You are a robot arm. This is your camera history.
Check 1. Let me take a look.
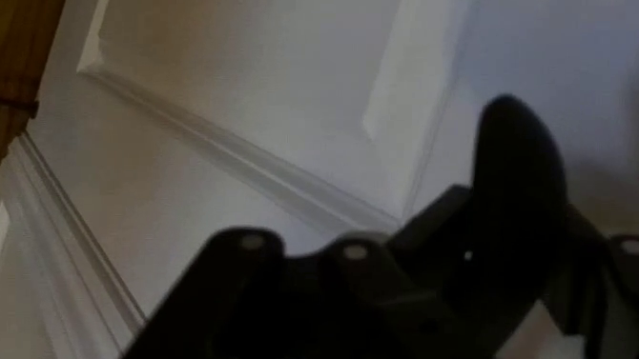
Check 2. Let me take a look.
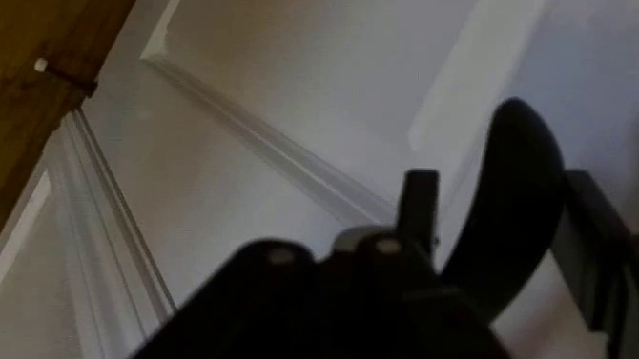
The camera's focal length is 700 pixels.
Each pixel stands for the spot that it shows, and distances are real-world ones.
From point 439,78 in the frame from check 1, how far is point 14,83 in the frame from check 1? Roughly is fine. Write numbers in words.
Eighty-five centimetres
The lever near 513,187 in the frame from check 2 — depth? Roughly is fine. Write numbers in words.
Sixteen centimetres
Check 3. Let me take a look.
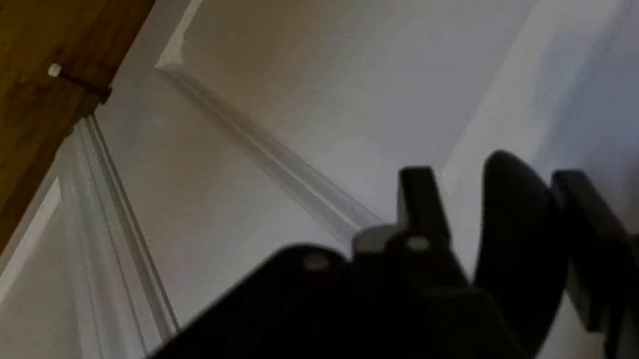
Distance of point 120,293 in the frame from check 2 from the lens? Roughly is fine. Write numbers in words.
Forty-nine centimetres
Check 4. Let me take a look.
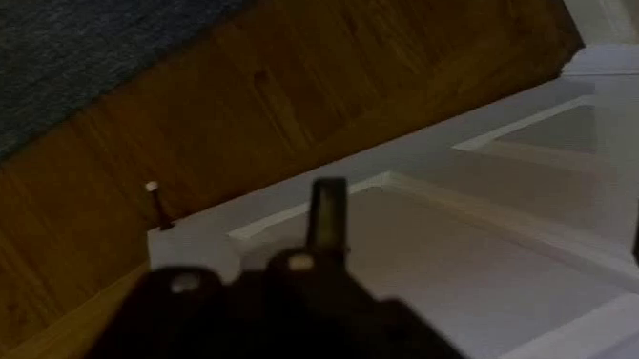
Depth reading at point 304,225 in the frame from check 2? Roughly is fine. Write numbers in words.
Thirty-five centimetres
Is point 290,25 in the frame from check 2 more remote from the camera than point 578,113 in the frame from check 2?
Yes
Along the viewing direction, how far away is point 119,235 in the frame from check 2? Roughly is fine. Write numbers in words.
Fifty-seven centimetres
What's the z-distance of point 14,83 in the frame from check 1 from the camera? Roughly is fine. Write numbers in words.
Ninety-seven centimetres
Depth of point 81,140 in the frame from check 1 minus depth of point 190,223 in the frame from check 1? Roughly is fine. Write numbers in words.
Twenty-eight centimetres
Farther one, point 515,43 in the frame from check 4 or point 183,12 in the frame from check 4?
Point 515,43 in the frame from check 4
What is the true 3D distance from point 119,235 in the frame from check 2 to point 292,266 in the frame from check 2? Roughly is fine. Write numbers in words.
Forty-eight centimetres
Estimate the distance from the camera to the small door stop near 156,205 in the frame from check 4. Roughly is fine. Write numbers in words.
One hundred seventeen centimetres
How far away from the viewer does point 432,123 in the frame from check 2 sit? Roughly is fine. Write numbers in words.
Thirty centimetres
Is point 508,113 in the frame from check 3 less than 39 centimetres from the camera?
Yes
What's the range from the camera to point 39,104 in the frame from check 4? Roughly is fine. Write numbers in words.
One hundred ten centimetres
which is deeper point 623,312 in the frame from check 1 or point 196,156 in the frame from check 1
Point 196,156 in the frame from check 1
